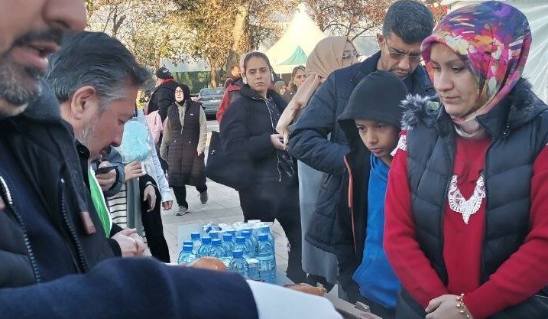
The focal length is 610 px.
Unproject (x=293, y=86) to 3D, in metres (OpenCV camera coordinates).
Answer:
(0.33, -1.21, 10.03)

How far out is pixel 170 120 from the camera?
812cm

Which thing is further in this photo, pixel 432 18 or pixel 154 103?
pixel 154 103

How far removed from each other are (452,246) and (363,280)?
28.2 inches

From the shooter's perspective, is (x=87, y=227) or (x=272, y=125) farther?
(x=272, y=125)

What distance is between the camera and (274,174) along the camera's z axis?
16.2ft

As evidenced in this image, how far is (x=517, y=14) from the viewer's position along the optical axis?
7.62ft

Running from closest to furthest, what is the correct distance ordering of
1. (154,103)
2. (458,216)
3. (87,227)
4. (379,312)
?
1. (87,227)
2. (458,216)
3. (379,312)
4. (154,103)

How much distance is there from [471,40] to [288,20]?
23507mm

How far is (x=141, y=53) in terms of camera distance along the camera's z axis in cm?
2525

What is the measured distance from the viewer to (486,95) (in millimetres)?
2218

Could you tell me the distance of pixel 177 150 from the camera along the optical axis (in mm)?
7943

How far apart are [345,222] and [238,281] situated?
268 cm

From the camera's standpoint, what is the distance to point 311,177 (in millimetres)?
4174

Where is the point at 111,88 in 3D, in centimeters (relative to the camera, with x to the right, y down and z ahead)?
(-61, -27, 228)

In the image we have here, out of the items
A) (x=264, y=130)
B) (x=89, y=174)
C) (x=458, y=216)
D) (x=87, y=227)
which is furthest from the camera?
(x=264, y=130)

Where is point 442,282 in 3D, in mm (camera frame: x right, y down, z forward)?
(620, 451, 2229)

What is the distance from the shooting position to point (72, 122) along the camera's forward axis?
2250mm

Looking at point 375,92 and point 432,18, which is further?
point 432,18

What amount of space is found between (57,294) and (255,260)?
8.59 ft

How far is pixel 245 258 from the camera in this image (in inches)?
123

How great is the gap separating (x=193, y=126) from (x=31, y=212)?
23.5 ft

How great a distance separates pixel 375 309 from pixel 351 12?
1232 inches
